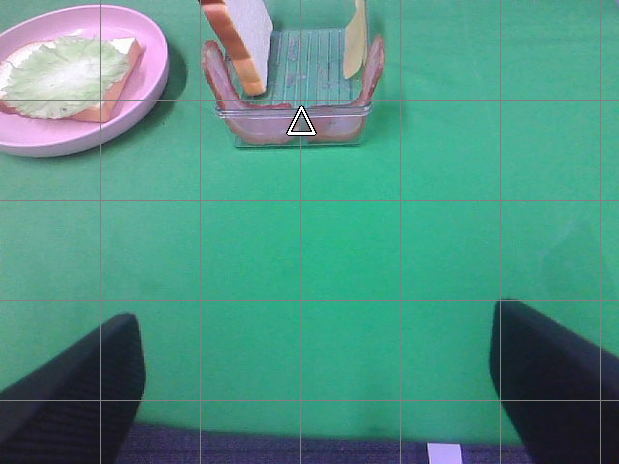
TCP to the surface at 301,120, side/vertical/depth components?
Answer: Left 1 millimeter / up 2 millimeters / forward 304 millimeters.
